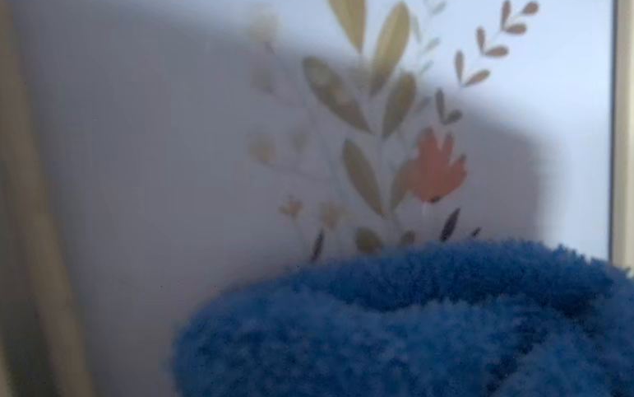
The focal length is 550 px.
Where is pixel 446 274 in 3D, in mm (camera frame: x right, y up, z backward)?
(20, -11, -83)

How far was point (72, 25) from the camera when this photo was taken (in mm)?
75

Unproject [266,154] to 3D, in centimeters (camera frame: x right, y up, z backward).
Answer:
(-0.6, 0.5, -8.3)

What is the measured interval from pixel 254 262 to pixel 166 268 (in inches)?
0.45

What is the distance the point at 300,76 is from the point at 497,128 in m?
0.04

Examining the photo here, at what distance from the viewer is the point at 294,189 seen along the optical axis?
85 mm

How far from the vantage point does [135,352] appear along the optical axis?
3.20 inches

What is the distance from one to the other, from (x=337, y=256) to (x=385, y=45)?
31 mm

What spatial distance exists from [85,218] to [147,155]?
1.0cm

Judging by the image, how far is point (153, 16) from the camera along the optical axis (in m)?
0.08

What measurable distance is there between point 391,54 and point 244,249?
35 millimetres

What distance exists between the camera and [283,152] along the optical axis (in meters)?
0.08

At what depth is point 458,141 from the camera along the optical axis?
0.302ft

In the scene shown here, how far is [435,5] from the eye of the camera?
88 mm

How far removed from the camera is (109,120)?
7.7 centimetres

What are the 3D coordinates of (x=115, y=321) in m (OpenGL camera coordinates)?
(-0.025, -0.016, -0.080)

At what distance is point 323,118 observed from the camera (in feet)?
0.28

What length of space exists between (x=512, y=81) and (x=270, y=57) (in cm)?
4.2
